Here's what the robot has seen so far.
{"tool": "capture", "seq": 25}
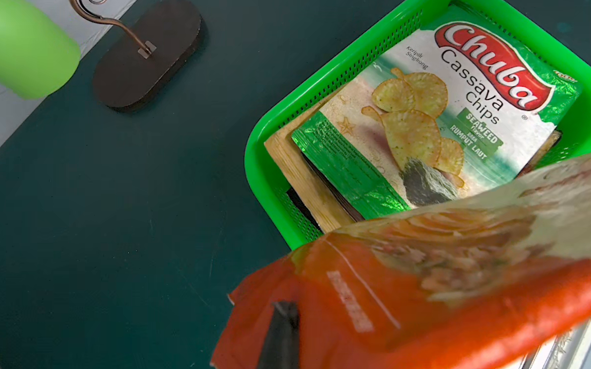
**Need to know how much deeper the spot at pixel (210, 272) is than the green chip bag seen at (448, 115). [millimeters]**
Approximately 121 mm

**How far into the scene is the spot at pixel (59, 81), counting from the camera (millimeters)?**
Approximately 349 mm

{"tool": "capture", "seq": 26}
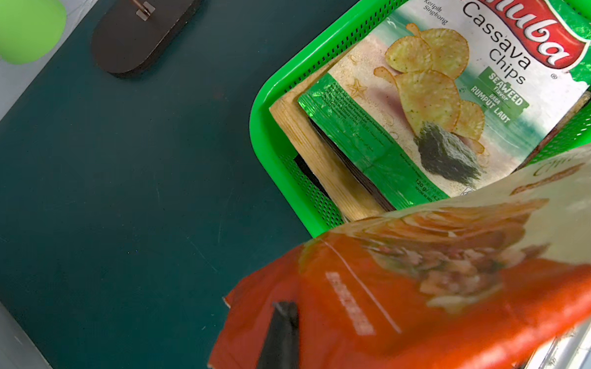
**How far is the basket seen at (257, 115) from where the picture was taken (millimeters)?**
Approximately 365 mm

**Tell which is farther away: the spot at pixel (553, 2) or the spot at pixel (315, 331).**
The spot at pixel (553, 2)

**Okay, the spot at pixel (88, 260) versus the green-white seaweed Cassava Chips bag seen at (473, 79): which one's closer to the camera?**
The green-white seaweed Cassava Chips bag seen at (473, 79)

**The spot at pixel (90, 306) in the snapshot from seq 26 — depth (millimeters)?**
Approximately 478 mm

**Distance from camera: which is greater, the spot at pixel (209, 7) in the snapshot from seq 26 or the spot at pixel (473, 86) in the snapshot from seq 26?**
The spot at pixel (209, 7) in the snapshot from seq 26

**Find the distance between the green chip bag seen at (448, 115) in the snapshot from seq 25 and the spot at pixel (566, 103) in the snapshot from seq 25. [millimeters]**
Approximately 128 mm

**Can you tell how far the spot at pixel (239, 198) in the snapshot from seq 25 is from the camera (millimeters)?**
Approximately 479 mm

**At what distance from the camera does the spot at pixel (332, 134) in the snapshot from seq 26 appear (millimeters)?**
Approximately 318 mm

